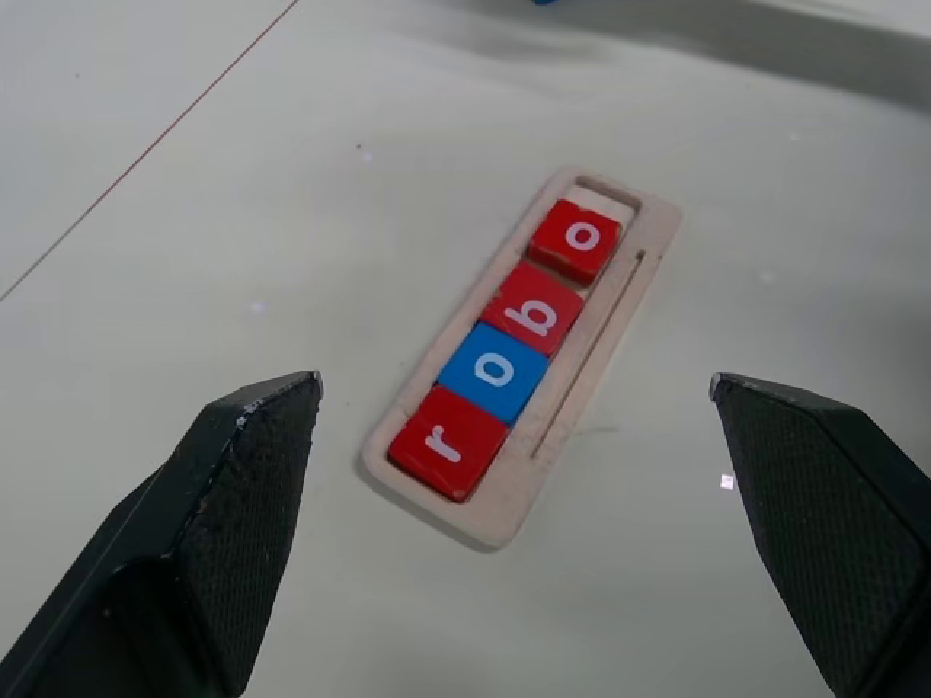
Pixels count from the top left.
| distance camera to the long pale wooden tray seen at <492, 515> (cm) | 18.5 |
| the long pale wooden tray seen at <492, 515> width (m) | 0.058 |
